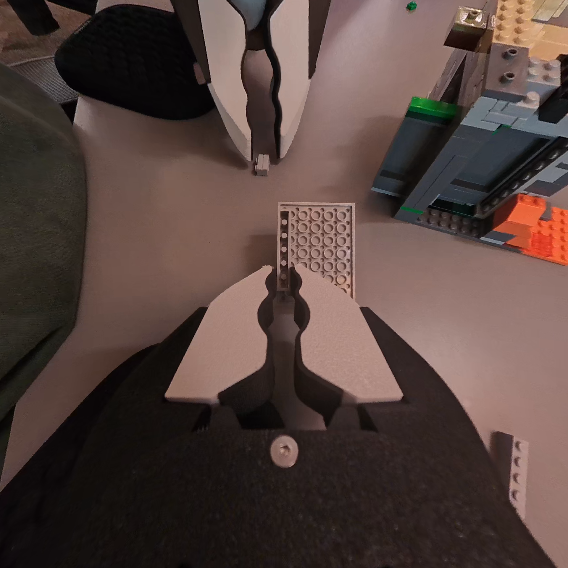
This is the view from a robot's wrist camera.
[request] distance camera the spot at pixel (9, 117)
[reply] About 16.3 centimetres.
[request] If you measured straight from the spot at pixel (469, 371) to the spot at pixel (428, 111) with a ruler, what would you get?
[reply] 15.9 centimetres or so.
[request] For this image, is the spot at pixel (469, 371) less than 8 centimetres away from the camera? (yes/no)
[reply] No.
